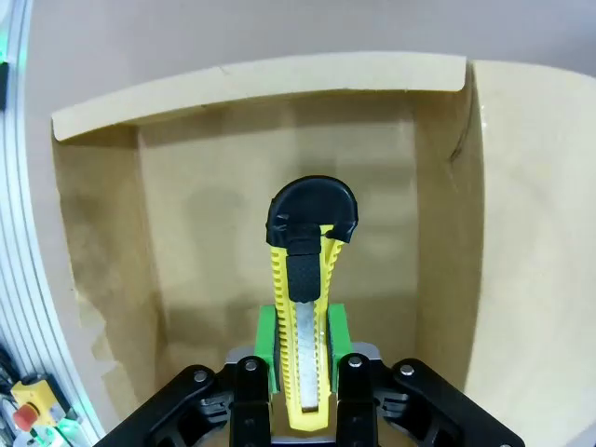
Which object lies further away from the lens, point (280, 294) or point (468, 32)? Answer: Point (468, 32)
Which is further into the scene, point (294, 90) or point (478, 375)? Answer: Point (478, 375)
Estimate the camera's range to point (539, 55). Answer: 6.9 inches
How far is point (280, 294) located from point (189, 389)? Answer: 2.2 inches
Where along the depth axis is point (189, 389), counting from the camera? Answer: 3.6 inches
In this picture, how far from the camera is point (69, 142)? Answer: 5.1 inches
